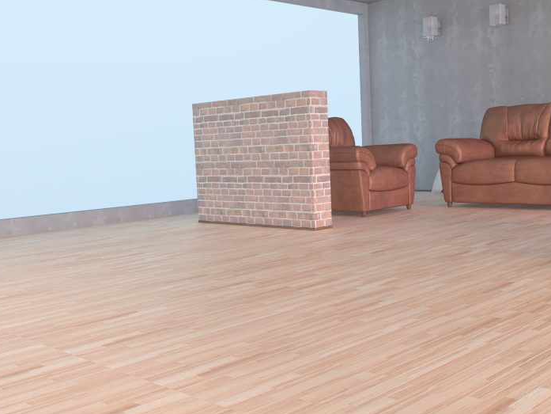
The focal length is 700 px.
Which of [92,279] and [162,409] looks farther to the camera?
[92,279]

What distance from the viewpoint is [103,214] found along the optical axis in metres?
6.58

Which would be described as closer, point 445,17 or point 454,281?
point 454,281

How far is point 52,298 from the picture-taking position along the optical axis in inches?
128

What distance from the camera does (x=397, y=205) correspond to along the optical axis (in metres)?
6.46

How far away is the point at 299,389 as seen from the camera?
1.87m

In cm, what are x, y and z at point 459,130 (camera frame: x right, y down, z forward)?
(223, -93, 846)

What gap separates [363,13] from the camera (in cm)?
920

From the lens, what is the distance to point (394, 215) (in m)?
6.15

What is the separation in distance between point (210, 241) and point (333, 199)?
1694mm

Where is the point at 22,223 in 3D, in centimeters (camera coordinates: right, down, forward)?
(-216, 14, 603)

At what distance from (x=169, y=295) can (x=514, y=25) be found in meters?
6.15

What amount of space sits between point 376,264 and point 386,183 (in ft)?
8.70

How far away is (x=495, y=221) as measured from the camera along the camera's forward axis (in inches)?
213

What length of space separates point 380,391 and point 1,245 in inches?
165

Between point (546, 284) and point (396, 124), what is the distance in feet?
20.5

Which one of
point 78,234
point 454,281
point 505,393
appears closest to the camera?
point 505,393

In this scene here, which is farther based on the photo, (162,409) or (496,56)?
(496,56)

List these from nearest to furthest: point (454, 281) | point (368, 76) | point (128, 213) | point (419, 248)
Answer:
point (454, 281), point (419, 248), point (128, 213), point (368, 76)

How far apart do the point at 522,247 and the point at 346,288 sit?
146 cm

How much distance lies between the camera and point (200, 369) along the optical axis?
6.85ft

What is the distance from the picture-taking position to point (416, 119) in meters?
8.89

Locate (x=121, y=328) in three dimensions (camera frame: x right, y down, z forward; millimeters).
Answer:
(-575, 452, 2630)
